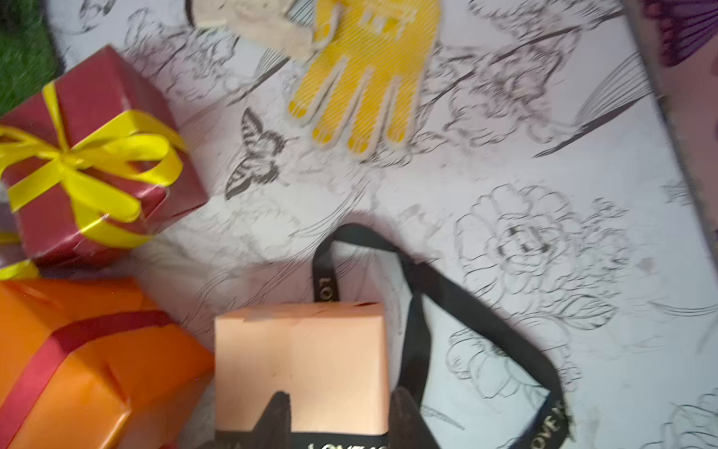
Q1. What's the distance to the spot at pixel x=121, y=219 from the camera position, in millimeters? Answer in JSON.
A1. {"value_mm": 238}

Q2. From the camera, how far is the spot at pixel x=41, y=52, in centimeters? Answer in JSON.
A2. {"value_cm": 34.4}

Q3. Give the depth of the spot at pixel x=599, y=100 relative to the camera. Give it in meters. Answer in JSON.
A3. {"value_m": 0.298}

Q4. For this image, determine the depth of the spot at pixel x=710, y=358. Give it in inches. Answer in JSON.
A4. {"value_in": 10.5}

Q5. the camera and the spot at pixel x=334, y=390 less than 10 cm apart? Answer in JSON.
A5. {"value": false}

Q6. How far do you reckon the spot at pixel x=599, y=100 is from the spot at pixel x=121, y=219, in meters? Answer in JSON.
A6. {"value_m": 0.413}

